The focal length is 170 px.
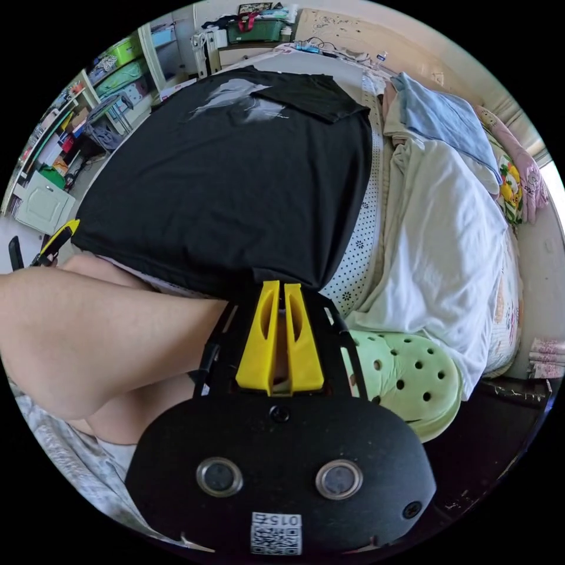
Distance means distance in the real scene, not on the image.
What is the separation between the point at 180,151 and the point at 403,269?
54.4 centimetres

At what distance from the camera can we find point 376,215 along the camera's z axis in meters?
0.313

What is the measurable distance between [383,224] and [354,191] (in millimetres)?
96

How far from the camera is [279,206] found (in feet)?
0.941

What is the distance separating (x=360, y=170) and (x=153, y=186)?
1.560 ft

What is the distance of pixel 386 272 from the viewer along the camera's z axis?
26.8cm

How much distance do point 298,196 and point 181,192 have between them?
235mm

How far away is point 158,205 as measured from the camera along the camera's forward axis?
259 mm

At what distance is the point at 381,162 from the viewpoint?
329mm

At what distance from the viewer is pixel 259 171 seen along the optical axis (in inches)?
11.33

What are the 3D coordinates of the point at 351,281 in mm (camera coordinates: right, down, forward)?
(125, -9, 294)

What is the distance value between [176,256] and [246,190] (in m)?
0.181

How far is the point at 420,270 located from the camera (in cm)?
24.4

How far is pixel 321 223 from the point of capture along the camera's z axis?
0.291 meters

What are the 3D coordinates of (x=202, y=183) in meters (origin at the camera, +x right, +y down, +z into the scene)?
(-0.163, -0.204, 0.274)

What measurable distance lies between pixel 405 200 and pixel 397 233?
0.089 meters

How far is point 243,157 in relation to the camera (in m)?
0.287

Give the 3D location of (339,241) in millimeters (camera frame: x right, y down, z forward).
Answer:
(104, -82, 294)
